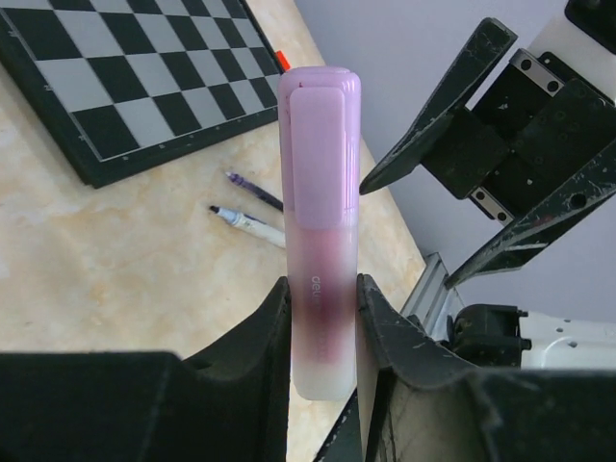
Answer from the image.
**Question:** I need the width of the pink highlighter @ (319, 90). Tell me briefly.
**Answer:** Side to side, the width of the pink highlighter @ (319, 90) is about 0.9 inches.

